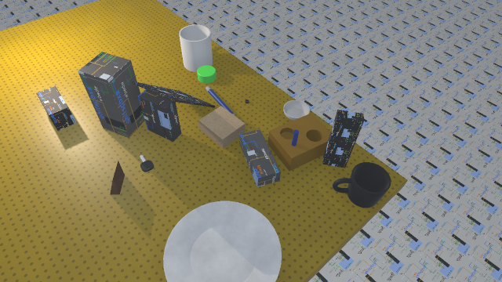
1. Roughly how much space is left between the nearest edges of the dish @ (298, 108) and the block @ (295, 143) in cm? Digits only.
1.6
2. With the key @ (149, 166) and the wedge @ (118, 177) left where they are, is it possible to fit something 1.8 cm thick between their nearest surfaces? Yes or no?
Yes.
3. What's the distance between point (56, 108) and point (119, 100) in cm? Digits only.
17.3
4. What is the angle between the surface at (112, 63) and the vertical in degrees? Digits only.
90
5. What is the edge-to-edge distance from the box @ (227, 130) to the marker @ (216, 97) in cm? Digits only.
0.9
